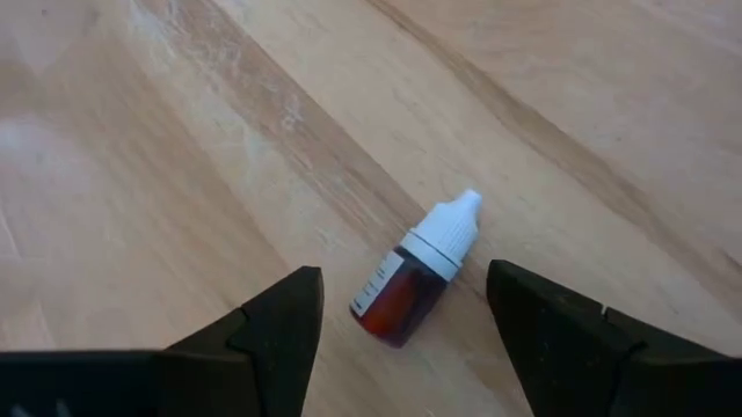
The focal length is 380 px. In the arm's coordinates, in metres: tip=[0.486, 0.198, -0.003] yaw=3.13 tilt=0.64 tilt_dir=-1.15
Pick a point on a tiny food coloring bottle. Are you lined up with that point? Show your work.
Tiny food coloring bottle: pixel (413, 278)
Where the gripper would land, going straight down: (408, 273)
Error right in the image ≈ 0.004 m
Error up in the image ≈ -0.002 m
Image right, in the arm's axes = (cos(yaw), sin(yaw)) = (cos(3.13), sin(3.13)) = (-1.000, 0.012)
Image up, in the arm's axes = (-sin(yaw), cos(yaw)) = (-0.012, -1.000)
Move = error right × image right + error up × image up = 0.004 × (-1.000, 0.012) + (-0.002) × (-0.012, -1.000) = (-0.004, 0.002) m
Target = tip + move = (0.486, 0.198) + (-0.004, 0.002) = (0.482, 0.200) m
Length of the move = √((-0.004)² + 0.002²) = 0.004 m
Lined up (within 0.02 m)? 0.004 < 0.02, so yes
